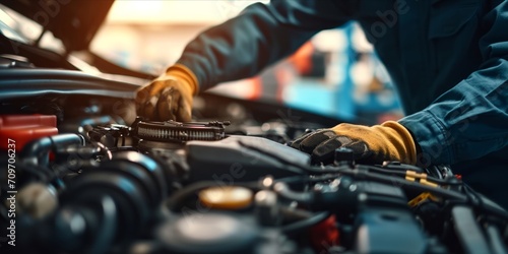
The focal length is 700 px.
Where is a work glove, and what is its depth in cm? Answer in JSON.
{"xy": [361, 143], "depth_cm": 128.3}
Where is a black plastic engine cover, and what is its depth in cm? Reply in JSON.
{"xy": [243, 160], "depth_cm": 105.0}
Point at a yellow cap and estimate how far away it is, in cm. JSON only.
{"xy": [226, 197], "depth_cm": 89.7}
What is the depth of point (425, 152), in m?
1.377
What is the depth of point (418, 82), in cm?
186.0
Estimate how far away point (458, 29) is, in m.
1.677
